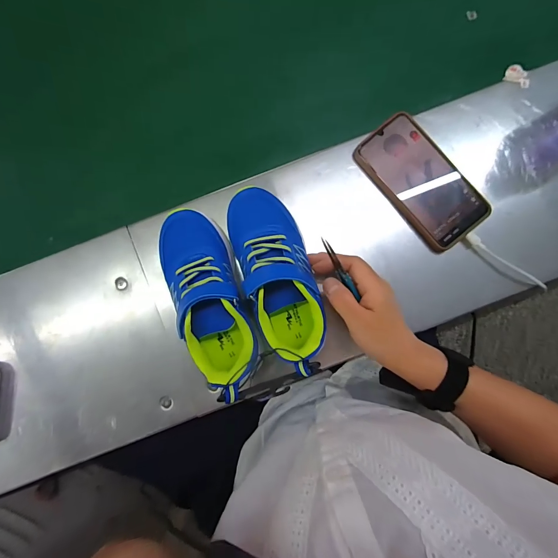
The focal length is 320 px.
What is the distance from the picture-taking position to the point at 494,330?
1031 millimetres

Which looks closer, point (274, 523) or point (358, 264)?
point (274, 523)

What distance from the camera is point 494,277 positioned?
0.369 metres

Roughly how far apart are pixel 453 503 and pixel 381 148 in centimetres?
33.8

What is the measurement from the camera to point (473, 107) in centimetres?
38.1

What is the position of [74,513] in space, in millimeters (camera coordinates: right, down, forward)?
(-398, 457, 621)

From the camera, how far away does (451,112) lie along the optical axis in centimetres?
38.0

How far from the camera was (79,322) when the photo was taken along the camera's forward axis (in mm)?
378

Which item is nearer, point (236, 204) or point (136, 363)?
point (236, 204)

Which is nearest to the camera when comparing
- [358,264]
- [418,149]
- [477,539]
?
[477,539]

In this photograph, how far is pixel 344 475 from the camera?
0.746 ft

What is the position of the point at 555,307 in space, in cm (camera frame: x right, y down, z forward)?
(88.6, 9.1, 102.3)

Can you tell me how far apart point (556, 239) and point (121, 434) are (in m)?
0.562

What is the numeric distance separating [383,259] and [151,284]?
279 mm

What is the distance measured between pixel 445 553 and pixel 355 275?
0.682ft

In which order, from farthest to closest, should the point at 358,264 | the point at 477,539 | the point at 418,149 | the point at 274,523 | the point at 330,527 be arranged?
1. the point at 418,149
2. the point at 358,264
3. the point at 274,523
4. the point at 330,527
5. the point at 477,539

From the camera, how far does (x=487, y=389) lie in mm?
324

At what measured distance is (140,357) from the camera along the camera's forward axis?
0.380 meters

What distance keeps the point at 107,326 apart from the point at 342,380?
0.986 feet

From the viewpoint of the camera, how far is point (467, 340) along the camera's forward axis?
1019 mm

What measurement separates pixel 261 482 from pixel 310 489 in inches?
2.53

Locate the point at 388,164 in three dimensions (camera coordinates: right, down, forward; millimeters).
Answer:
(127, -133, 369)

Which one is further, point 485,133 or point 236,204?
point 485,133
